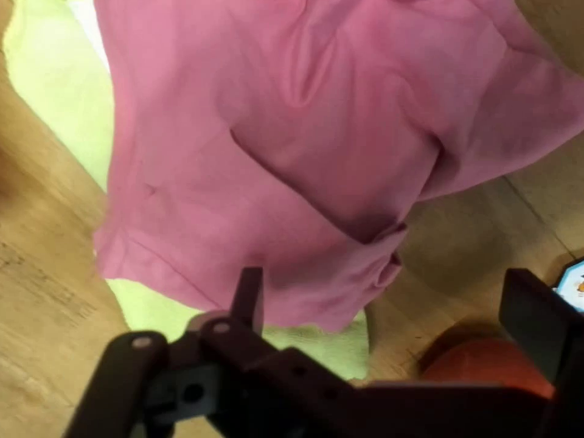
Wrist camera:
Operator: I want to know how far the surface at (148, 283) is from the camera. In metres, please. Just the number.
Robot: 0.222
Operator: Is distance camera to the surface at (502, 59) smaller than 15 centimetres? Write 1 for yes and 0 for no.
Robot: 0
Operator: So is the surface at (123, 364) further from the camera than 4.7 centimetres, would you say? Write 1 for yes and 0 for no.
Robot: 1
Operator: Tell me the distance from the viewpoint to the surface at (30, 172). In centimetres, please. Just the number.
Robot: 25.8
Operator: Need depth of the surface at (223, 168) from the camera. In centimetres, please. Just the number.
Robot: 18.5
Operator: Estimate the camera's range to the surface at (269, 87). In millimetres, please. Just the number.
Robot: 193
